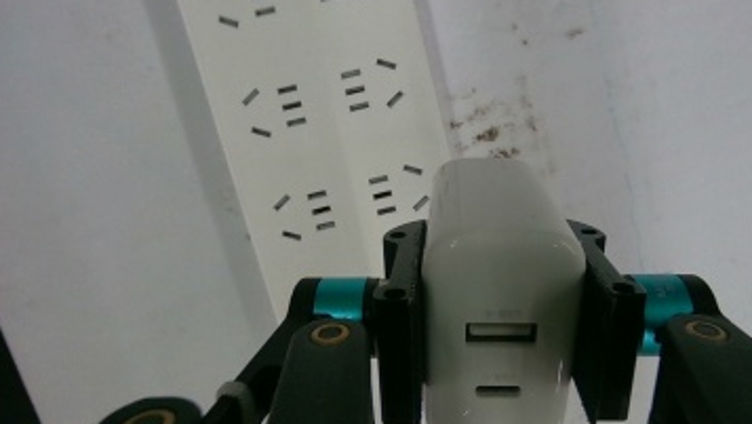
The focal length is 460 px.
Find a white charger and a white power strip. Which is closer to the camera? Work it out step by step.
White charger: pixel (502, 273), depth ~ 8.2 cm
White power strip: pixel (310, 53), depth ~ 17.4 cm
Depths: 8.2 < 17.4
Closer to the camera: white charger
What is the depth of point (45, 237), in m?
0.205
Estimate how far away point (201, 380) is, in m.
0.220
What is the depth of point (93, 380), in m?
0.217
